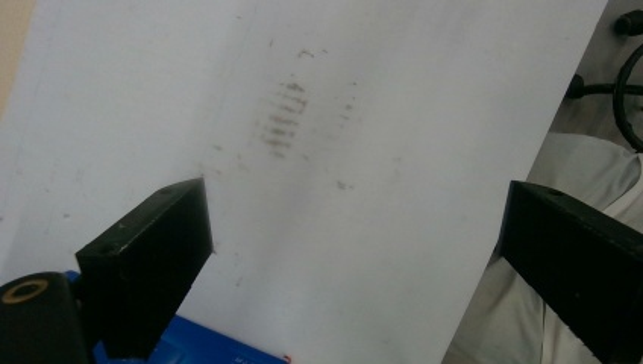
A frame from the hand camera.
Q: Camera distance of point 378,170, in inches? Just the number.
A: 12.5
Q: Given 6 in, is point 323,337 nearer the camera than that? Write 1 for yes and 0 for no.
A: 0
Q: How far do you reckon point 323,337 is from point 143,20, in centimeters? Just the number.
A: 35.8
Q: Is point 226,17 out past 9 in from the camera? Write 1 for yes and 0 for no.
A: 1
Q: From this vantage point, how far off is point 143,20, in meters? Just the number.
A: 0.314
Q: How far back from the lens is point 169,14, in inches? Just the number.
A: 12.3
